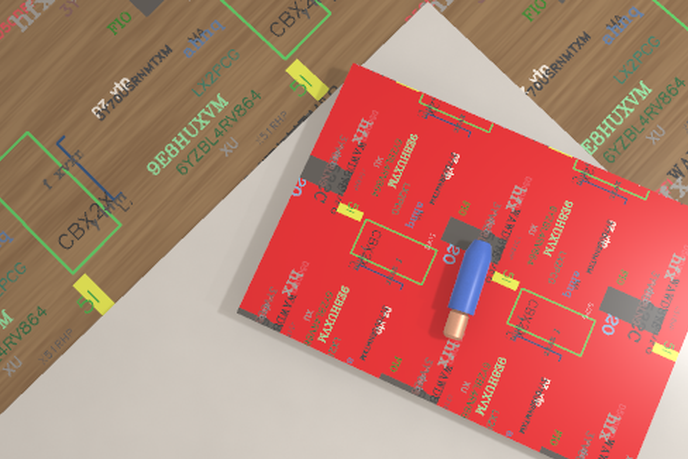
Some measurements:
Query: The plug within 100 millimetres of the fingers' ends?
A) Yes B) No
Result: B
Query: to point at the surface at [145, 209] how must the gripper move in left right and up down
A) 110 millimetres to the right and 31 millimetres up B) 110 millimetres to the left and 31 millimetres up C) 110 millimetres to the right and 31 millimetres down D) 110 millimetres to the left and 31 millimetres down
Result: B
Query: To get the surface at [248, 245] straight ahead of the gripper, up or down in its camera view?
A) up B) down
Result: A
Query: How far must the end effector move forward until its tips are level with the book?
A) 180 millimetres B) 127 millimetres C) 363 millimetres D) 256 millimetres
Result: A
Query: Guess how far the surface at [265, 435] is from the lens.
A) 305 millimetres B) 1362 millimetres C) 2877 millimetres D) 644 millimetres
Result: A
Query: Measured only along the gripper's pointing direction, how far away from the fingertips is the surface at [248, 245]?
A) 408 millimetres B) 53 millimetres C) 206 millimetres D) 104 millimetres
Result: C
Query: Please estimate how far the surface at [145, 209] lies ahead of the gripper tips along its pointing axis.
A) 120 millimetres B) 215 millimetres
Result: B
